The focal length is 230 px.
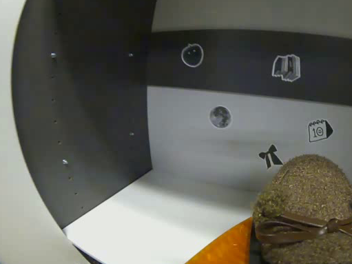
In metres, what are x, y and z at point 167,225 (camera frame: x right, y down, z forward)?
(-0.025, 0.162, 0.319)

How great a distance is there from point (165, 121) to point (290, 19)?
306 mm

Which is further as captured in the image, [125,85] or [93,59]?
[125,85]

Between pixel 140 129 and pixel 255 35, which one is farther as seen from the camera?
pixel 140 129

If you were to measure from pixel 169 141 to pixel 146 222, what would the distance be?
0.186 meters

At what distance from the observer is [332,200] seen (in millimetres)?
97

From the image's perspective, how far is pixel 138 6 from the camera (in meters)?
0.344

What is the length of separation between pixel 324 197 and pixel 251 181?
0.289 m

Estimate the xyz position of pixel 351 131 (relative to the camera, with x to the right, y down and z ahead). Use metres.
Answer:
(0.266, 0.003, 0.260)

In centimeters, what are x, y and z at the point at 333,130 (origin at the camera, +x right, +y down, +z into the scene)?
(24.1, -0.1, 27.5)

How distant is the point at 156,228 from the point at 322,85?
0.356 metres

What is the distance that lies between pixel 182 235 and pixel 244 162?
0.597 ft

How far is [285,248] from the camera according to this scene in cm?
7.9

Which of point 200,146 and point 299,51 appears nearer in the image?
point 299,51

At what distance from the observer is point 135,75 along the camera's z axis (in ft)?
1.301

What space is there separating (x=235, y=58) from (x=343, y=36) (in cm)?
17.9

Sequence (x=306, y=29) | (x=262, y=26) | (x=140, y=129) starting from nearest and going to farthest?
(x=306, y=29)
(x=262, y=26)
(x=140, y=129)

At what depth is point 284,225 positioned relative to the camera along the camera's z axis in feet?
0.298

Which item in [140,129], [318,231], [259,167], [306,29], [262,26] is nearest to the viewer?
[318,231]

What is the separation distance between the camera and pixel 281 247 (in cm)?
8.2

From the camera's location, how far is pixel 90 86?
317mm

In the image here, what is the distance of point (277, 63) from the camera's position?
0.293m

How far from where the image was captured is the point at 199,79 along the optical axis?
1.207 ft
